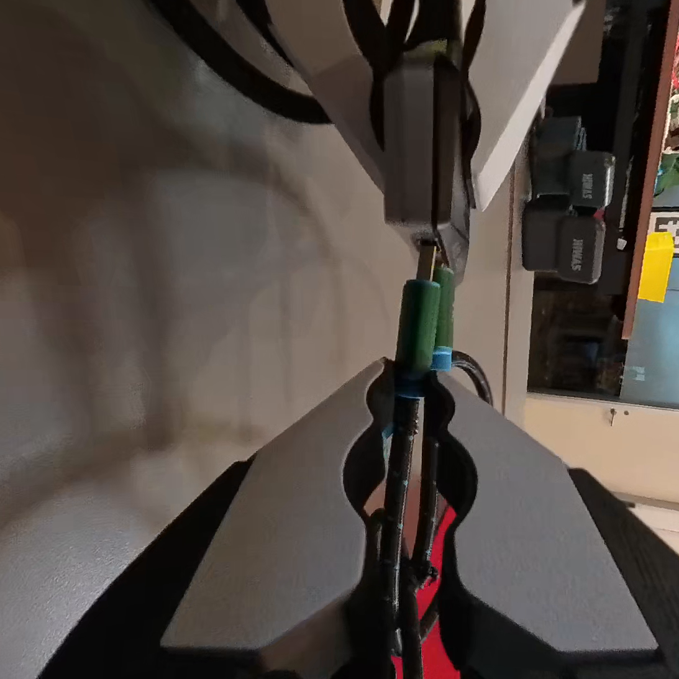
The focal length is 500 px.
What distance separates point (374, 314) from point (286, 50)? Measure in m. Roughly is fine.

About 0.14 meters

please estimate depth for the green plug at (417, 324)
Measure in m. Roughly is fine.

About 0.14 meters

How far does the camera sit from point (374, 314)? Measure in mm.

About 261 millimeters

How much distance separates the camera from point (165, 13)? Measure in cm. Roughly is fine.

About 14 centimeters

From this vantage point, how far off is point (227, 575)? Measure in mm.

About 73 millimeters

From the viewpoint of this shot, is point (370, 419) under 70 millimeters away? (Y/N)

N

